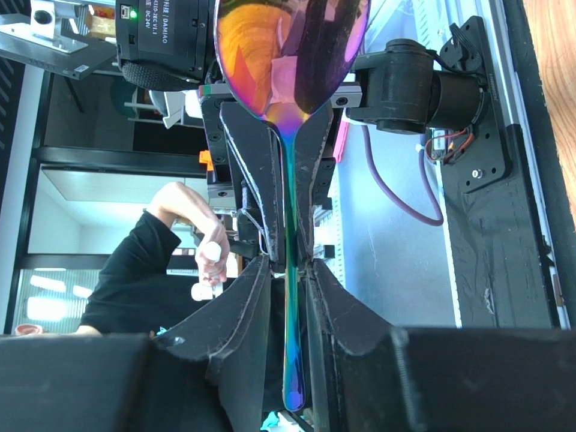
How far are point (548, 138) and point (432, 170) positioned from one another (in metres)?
0.168

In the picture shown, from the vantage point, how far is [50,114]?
4262mm

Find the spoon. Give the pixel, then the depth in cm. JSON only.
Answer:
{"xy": [293, 54], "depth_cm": 10.7}

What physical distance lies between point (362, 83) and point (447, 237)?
8.70 inches

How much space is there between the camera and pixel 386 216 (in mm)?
642

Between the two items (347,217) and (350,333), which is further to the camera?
(347,217)

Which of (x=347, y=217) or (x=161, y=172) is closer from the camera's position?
(x=347, y=217)

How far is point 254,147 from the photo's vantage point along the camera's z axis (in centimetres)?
16.6

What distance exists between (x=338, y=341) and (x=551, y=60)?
411 mm

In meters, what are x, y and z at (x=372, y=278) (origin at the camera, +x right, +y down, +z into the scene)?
(0.150, 0.110, 0.681)

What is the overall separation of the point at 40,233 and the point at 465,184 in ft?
14.616

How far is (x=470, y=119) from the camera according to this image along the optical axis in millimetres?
428

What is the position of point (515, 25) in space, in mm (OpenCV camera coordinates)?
(239, -200, 401)

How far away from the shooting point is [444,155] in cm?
48.7

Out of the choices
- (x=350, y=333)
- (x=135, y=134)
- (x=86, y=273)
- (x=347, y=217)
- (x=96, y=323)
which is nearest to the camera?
(x=350, y=333)

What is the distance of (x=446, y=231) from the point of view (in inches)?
19.27

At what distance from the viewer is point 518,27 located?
0.399 metres

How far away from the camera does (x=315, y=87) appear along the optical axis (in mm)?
114
